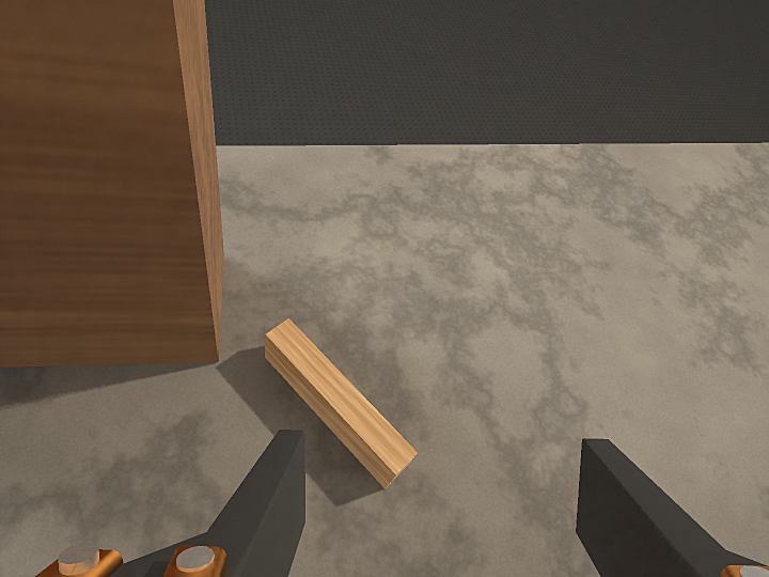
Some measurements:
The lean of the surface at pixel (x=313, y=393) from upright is 1 degree.
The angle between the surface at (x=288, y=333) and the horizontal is 0 degrees.
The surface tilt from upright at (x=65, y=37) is 0 degrees.
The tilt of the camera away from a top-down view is 36 degrees.
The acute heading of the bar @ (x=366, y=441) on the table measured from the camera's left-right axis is 45 degrees.
